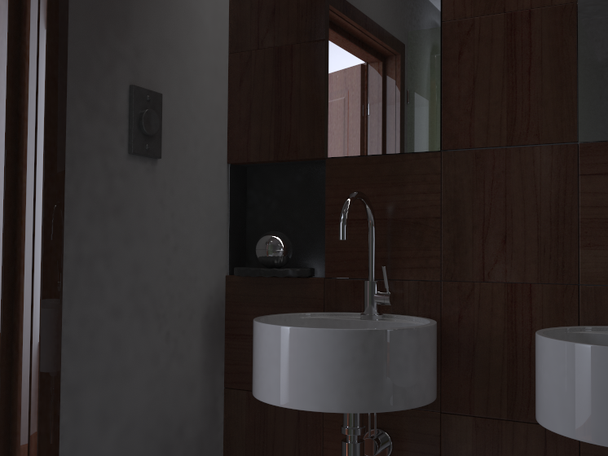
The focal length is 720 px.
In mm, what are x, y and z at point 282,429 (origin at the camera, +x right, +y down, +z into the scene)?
(-58, 543, 1948)

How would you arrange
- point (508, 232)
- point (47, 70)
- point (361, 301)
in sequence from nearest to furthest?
point (47, 70), point (508, 232), point (361, 301)

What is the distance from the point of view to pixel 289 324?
1790mm

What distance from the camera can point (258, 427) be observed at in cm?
198

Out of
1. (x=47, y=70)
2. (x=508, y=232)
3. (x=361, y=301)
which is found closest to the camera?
(x=47, y=70)

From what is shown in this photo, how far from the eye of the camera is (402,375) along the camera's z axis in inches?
57.8

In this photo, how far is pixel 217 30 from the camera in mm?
2026

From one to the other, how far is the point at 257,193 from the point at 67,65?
29.8 inches

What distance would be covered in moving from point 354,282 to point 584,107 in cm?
69

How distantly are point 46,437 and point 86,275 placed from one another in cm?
34

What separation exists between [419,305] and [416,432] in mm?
310

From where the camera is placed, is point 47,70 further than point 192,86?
No

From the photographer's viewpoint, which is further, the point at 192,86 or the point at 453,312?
the point at 192,86

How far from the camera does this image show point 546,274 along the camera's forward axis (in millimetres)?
1642

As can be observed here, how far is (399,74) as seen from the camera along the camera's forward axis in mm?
1821

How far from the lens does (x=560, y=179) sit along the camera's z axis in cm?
163

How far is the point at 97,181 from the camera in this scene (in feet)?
5.28

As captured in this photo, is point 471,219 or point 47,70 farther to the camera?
point 471,219

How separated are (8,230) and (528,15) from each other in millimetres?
1251

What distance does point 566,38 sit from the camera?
1.64m

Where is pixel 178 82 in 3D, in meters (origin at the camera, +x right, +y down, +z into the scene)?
(-0.32, -0.38, 1.87)

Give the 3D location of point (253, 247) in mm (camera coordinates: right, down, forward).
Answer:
(-149, 57, 2148)

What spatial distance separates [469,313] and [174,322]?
738 millimetres
